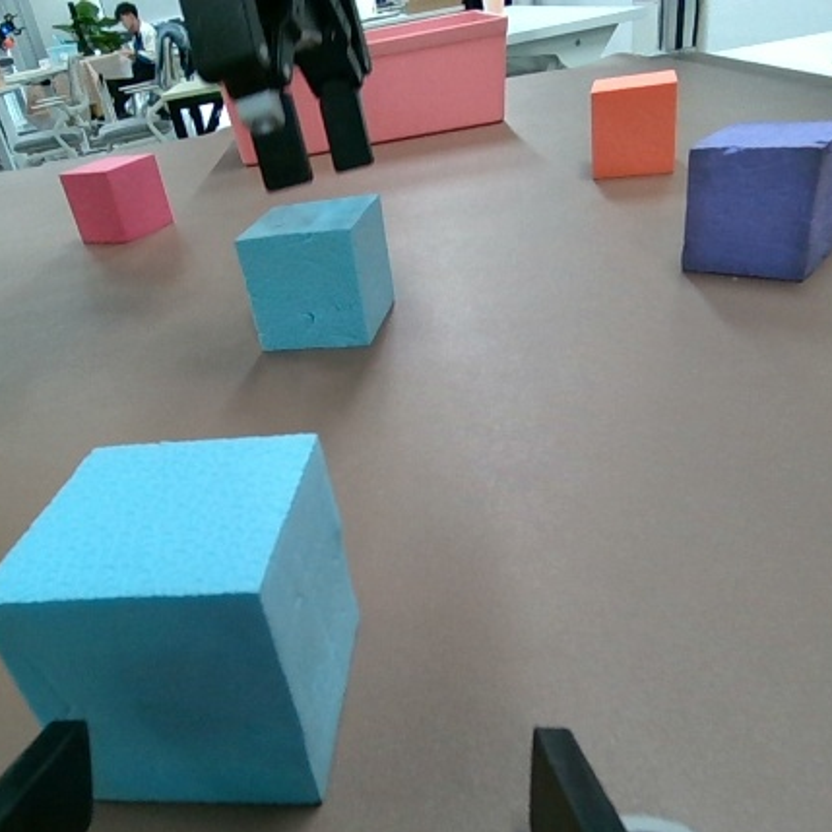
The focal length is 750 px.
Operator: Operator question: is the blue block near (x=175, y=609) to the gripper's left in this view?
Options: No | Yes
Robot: Yes
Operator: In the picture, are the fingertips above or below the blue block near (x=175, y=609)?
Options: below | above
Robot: below
